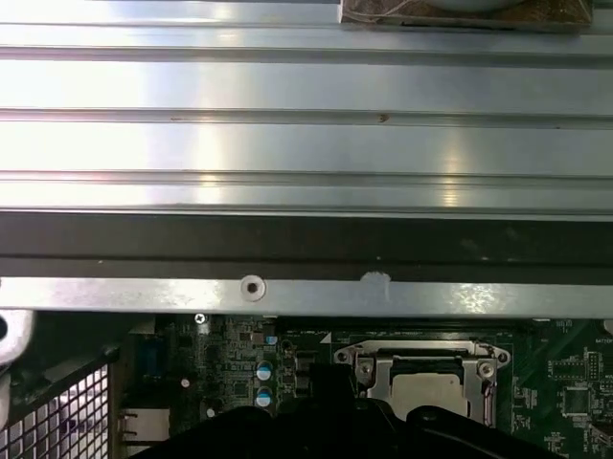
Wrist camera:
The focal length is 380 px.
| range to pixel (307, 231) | 69 millimeters. |
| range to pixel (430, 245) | 70 millimeters. |
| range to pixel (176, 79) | 246 millimeters. |
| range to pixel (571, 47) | 247 millimeters. |
